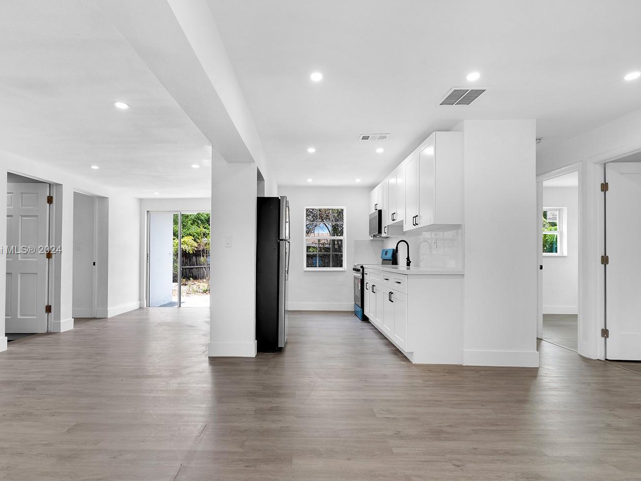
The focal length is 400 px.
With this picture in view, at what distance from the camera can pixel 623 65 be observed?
2.98m

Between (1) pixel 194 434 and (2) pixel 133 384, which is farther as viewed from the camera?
(2) pixel 133 384

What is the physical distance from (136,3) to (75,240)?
275 inches

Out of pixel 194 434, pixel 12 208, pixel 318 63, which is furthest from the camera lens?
pixel 12 208

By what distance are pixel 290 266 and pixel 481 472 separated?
6.18m

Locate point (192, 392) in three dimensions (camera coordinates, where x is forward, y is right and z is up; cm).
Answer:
(308, -100, -119)

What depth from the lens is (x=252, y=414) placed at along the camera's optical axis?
2.67 m

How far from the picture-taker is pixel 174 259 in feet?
31.0

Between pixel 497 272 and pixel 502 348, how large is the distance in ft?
2.43

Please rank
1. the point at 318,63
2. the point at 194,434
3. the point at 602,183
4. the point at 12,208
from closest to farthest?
the point at 194,434
the point at 318,63
the point at 602,183
the point at 12,208

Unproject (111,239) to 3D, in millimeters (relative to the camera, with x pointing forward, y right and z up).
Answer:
(7386, -3928, 23)

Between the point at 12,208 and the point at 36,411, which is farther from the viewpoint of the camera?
the point at 12,208

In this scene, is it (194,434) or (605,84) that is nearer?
(194,434)

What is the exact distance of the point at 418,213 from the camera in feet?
15.4

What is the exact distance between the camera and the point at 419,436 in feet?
7.84

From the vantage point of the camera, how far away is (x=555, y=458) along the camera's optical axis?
217 centimetres

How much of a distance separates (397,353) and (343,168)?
120 inches

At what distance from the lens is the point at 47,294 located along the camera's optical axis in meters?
5.72

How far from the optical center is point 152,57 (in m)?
2.01

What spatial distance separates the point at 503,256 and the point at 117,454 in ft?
11.7

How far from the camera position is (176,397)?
9.72ft

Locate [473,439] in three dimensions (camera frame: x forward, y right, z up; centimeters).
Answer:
(236, 88, -115)

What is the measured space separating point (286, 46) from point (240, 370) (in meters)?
2.76
